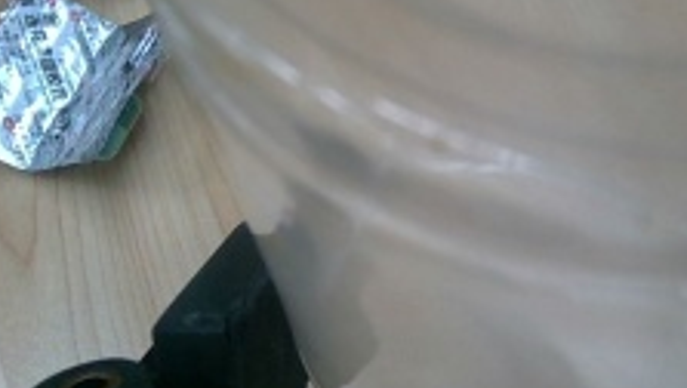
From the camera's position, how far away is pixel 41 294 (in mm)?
199

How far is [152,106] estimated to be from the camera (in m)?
0.224

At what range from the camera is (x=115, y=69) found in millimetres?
214

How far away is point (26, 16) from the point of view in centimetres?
22.6

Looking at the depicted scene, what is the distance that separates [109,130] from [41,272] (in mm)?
44

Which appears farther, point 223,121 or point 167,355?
point 223,121

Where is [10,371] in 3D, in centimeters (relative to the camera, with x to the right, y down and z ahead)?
(-8.5, 4.7, 19.0)

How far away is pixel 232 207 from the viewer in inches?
7.86

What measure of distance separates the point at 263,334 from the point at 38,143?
0.540 ft

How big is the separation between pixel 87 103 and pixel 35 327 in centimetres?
6.7

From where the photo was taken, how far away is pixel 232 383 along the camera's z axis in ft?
0.233

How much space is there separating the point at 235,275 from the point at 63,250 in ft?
0.458

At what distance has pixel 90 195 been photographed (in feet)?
0.694

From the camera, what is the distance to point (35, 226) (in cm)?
21.0

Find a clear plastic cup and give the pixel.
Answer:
[605,152]

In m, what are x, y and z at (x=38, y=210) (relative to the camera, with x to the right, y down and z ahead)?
(-0.088, 0.005, 0.213)
